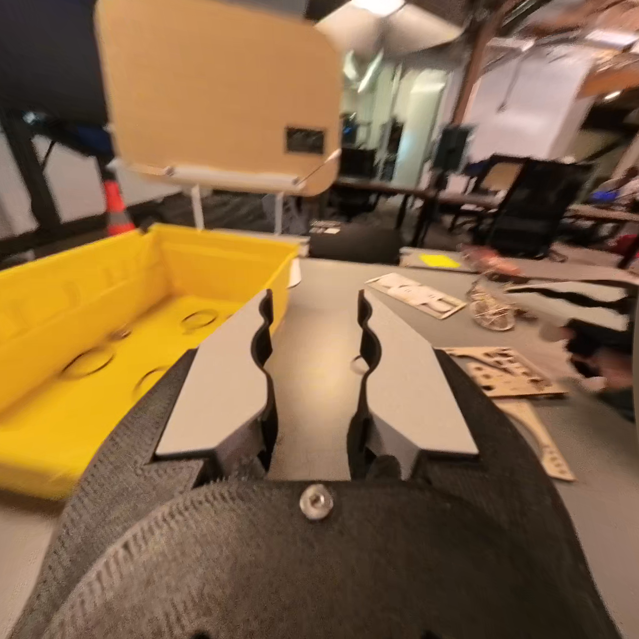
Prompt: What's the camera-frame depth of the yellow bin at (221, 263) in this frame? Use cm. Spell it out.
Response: Thirty-eight centimetres.

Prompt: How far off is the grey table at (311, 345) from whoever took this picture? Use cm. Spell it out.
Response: Thirty-five centimetres.

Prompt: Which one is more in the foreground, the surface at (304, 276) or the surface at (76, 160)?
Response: The surface at (304, 276).

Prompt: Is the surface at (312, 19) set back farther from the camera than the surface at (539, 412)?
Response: Yes.

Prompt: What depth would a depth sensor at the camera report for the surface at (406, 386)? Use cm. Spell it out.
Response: Eight centimetres.

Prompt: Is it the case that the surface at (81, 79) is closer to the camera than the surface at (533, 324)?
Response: No.

